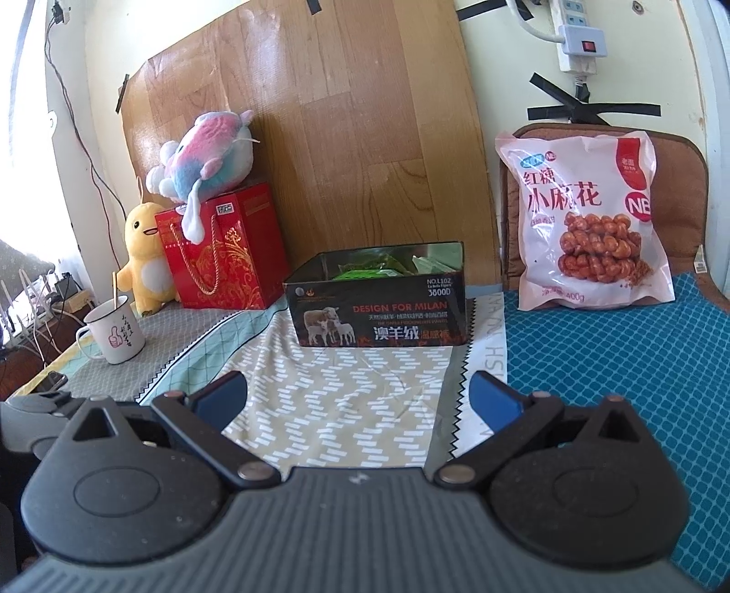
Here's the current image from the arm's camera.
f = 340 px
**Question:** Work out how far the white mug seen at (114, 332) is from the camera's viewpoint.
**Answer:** Approximately 41.0 cm.

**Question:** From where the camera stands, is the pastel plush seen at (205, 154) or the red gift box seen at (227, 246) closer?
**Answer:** I'd say the pastel plush.

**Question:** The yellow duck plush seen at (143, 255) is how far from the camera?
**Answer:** Depth: 53.5 cm.

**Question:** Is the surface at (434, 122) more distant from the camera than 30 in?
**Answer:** nope

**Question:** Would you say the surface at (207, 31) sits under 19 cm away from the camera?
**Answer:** nope

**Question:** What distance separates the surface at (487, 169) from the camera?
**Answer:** The camera is 41.3 cm from the surface at (487, 169).

